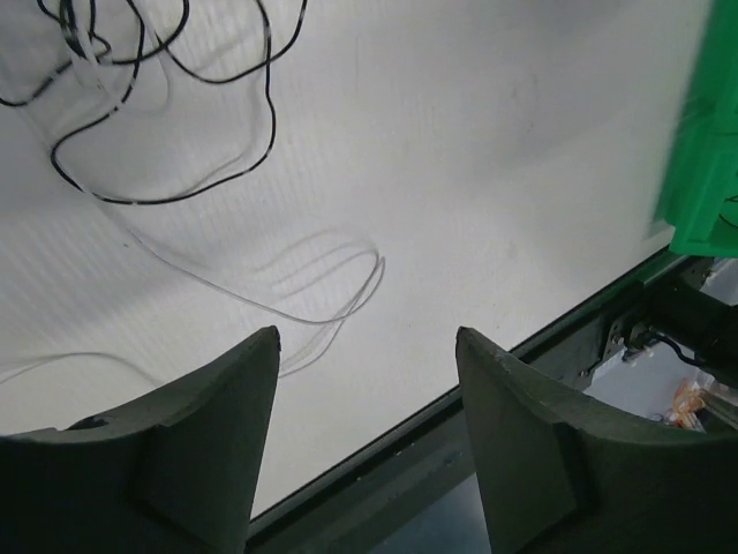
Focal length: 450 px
In order to align with the green tray at 698,204, should the arm translate left or right? Use a full sentence. The side of the gripper that the green tray at 698,204 is on is the right.
If we only count the gripper's forward direction, how far is the green tray at 698,204 from the fingertips? Roughly is fine. Use a full sentence. For the fingertips to be even with the green tray at 698,204, the arm must advance 22 centimetres.
